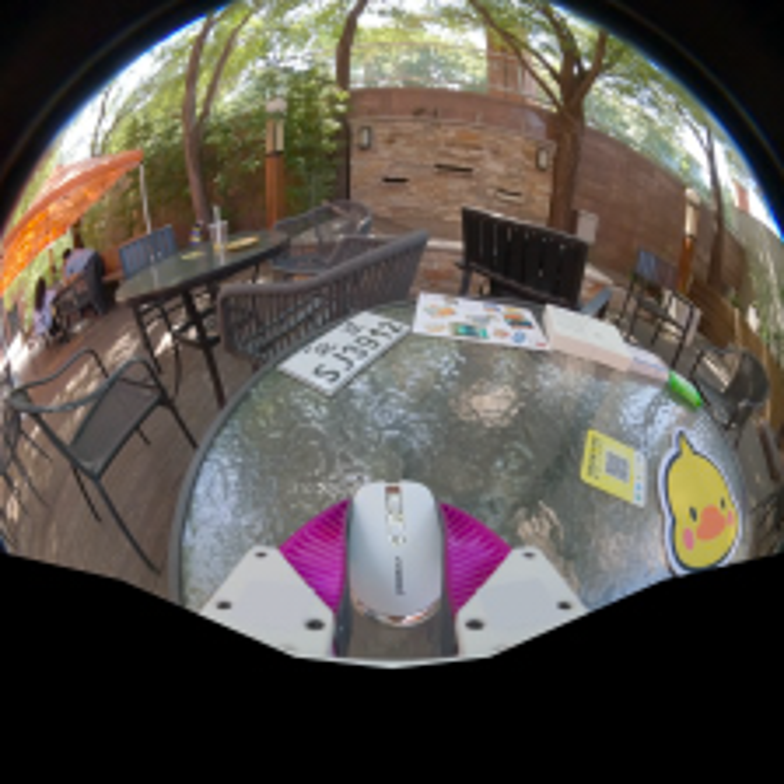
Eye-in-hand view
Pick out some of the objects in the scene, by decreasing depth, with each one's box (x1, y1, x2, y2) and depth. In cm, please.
- black metal chair: [273, 200, 371, 280]; 201.4 cm
- black metal chair: [458, 206, 588, 312]; 88.2 cm
- sticker sheet: [413, 294, 550, 350]; 47.0 cm
- white box: [542, 304, 634, 371]; 40.4 cm
- yellow card: [581, 430, 648, 508]; 24.8 cm

